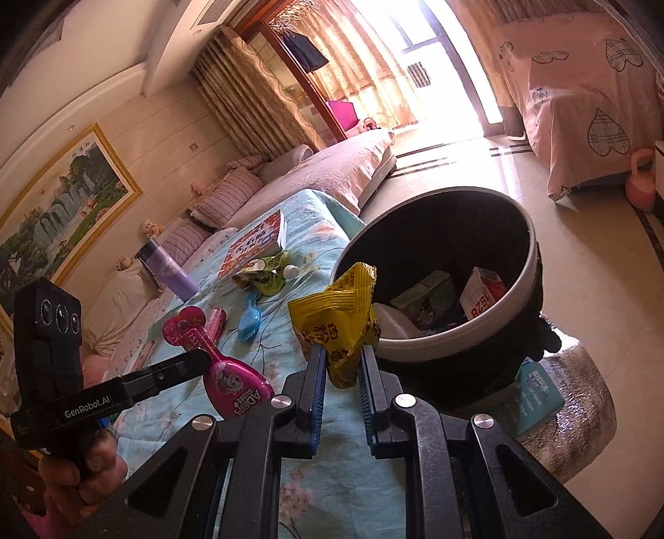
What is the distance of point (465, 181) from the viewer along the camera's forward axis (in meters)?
1.31

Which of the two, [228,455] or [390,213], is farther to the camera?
[390,213]

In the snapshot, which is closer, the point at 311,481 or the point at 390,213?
the point at 311,481

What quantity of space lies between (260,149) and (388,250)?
2.89m

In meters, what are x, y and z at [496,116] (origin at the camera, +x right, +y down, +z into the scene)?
(1.267, -1.229, 1.473)

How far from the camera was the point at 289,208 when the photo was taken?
2.255 ft

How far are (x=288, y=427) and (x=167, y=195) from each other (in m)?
2.87

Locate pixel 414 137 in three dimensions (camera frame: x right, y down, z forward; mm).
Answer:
(902, -1484, 2531)

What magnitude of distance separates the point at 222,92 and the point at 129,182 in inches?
54.18

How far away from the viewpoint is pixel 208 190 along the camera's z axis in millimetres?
2483

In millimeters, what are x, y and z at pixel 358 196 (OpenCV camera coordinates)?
(158, -434, 1507)

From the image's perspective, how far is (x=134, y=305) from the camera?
1765 mm

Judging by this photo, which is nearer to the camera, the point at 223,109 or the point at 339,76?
the point at 223,109

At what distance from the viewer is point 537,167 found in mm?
1010

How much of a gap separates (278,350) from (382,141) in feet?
6.09

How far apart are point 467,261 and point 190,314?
0.977ft

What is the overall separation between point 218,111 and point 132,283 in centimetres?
211.9

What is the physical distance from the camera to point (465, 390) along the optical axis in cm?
17.3

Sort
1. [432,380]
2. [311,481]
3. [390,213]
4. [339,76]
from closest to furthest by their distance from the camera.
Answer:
[311,481]
[432,380]
[390,213]
[339,76]

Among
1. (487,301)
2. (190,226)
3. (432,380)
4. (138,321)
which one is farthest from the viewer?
(190,226)

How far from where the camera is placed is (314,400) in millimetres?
78

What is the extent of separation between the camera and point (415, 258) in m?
0.32

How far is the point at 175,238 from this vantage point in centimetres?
204.3
